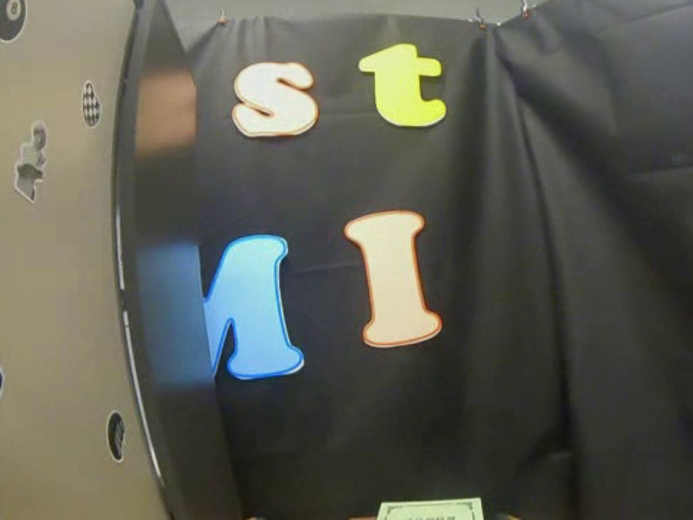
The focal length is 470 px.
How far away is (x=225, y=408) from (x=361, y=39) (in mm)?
969

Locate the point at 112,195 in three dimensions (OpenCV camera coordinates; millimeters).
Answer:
(-206, -72, 366)

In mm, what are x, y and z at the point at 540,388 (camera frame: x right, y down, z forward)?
(379, 276, 800)

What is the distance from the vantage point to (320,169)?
35.24 inches

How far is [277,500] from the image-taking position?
77.4cm

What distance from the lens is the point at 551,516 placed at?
0.74 meters

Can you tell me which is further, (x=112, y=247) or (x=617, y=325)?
(x=617, y=325)

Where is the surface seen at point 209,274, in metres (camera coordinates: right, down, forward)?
(-0.252, 0.024, 0.818)

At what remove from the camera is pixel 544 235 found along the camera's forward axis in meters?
0.84

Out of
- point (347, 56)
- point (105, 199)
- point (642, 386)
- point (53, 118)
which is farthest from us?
point (347, 56)

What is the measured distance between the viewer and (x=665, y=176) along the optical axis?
0.63m

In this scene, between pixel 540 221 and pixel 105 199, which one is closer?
pixel 105 199

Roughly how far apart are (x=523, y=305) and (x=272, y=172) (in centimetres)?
57.1

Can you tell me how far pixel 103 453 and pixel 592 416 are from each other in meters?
0.79

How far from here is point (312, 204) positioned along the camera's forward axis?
878 mm

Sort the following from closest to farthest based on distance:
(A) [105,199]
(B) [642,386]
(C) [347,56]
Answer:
(A) [105,199] → (B) [642,386] → (C) [347,56]

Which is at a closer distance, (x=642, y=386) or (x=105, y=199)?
(x=105, y=199)

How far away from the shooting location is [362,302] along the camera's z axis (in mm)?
854

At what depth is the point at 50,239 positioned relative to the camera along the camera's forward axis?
0.833ft

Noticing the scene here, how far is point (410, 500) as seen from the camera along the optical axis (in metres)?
0.80

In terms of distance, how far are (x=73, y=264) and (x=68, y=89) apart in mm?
148

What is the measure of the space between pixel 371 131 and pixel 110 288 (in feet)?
2.33

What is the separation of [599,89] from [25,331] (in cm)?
94.7
